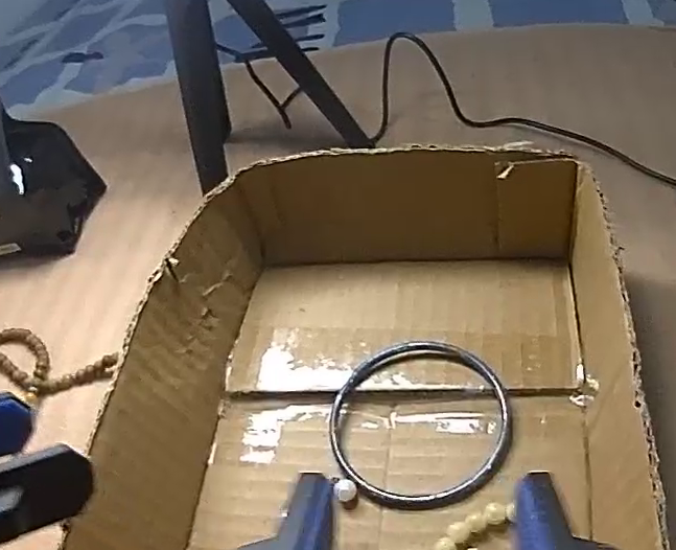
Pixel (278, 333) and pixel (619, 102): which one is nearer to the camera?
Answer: pixel (278, 333)
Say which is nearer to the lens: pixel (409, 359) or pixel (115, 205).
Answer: pixel (409, 359)
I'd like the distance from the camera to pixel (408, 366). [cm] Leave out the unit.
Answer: 26.7
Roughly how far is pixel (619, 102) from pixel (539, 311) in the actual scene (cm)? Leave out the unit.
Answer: 19.8
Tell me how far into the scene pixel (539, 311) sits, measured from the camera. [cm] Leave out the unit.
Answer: 27.2
